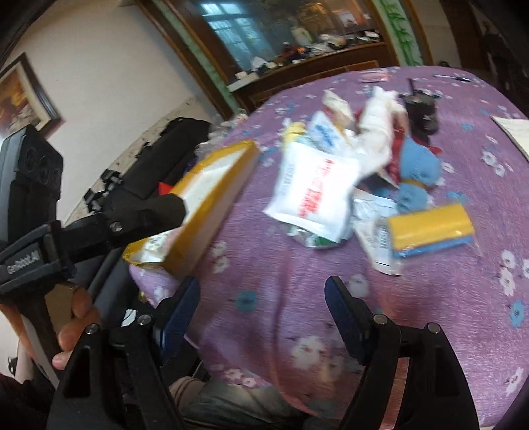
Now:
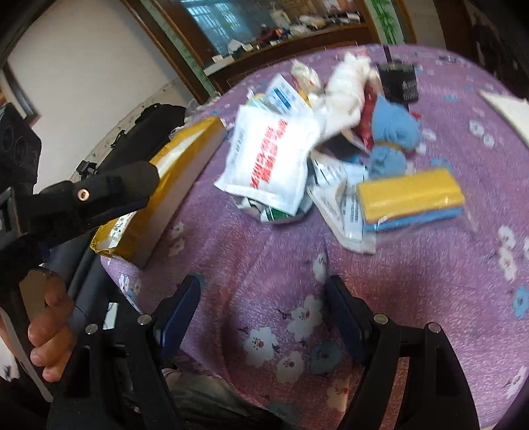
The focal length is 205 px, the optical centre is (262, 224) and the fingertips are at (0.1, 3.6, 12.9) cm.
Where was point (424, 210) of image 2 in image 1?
[440, 239]
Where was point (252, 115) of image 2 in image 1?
[301, 152]
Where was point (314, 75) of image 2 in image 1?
[346, 106]
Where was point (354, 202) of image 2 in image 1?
[384, 232]
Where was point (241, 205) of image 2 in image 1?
[291, 232]
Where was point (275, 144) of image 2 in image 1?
[321, 180]
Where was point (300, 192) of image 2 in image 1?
[342, 223]
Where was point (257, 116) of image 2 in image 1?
[305, 153]
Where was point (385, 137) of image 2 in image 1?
[412, 176]
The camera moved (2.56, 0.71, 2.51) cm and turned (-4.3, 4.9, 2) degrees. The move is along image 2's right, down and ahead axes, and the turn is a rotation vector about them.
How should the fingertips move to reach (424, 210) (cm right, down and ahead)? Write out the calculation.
In image 1: (440, 239)
Lens distortion: too large to triangulate
Depth by eye ≈ 9.6 cm
Right of the camera ≈ 9.9 cm
Down from the camera ≈ -0.9 cm
Offset = (right, down, depth) - fingertips = (9.9, -0.9, 9.6) - (0.1, 3.6, 12.9) = (9.8, -4.5, -3.3) cm
If I closed now, would that point be between the fingertips? no
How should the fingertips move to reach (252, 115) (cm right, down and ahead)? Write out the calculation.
In image 1: (301, 152)
Lens distortion: too large to triangulate
Depth by eye ≈ 15.0 cm
Right of the camera ≈ -0.8 cm
Down from the camera ≈ -8.9 cm
Offset = (right, down, depth) - fingertips = (-0.8, -8.9, 15.0) - (0.1, 3.6, 12.9) = (-0.9, -12.5, 2.1) cm
If I closed now, would that point be between the fingertips? no
